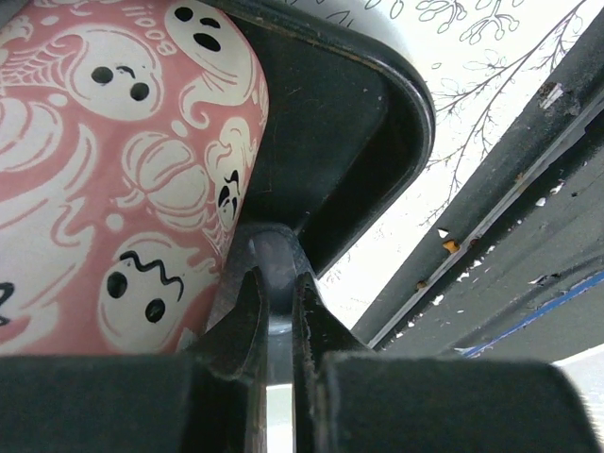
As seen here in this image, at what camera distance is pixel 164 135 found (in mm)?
91

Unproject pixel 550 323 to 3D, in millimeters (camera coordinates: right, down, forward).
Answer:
(162, 63, 270)

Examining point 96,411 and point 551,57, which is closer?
point 96,411

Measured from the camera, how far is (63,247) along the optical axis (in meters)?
0.07

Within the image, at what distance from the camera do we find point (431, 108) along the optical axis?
124 mm

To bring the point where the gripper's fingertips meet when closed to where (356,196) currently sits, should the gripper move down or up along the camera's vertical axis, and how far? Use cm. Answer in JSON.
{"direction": "up", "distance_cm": 3.3}

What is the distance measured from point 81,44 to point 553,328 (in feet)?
1.00

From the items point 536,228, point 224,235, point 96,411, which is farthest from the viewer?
point 536,228

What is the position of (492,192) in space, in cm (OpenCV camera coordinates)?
(9.3, -1.6, 20.4)

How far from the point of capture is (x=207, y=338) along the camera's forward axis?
0.278ft

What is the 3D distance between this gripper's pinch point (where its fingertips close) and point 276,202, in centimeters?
6.7

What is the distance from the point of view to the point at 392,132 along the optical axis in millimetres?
153

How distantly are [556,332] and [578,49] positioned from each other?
20.6 cm

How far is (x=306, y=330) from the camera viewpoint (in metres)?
0.09

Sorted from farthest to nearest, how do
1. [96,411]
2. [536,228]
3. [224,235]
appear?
[536,228], [224,235], [96,411]

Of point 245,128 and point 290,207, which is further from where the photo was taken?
point 290,207

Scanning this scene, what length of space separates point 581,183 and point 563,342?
17.2 cm

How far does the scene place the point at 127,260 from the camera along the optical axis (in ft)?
0.26

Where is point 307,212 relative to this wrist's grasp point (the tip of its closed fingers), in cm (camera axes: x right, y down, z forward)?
(0.9, -2.7, 6.2)

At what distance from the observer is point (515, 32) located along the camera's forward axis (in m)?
0.12

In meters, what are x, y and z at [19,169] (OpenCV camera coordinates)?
(-0.051, -0.010, 0.071)

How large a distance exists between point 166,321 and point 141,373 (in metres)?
0.06

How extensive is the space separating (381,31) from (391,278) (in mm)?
172

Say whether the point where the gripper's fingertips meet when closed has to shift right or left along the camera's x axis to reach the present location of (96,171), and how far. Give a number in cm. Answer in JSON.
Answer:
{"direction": "left", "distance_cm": 3.3}

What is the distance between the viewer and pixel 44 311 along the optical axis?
0.214ft

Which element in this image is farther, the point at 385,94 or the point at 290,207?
the point at 290,207

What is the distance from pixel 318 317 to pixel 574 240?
16.4 cm
